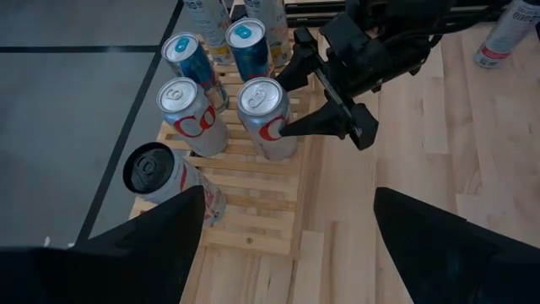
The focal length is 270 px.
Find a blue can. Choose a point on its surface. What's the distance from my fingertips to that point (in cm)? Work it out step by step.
Where the fingertips would meet: pixel (297, 202), depth ≈ 11.0 cm
Blue can: pixel (246, 35), depth ≈ 34.4 cm
Ahead = object depth - fingertip depth = 34.4 - 11.0 = 23.4 cm
Right of the fingertips ≈ -4.2 cm
Down from the fingertips ≈ -17.0 cm
Total distance = √(ahead² + right² + down²) = √(23.4² + (-4.2)² + (-17.0)²) = 29.2 cm
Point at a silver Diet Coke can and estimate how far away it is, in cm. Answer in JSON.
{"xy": [160, 176], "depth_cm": 25.8}
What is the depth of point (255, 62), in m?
0.360
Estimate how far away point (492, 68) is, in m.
0.596
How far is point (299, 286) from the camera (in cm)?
48.7
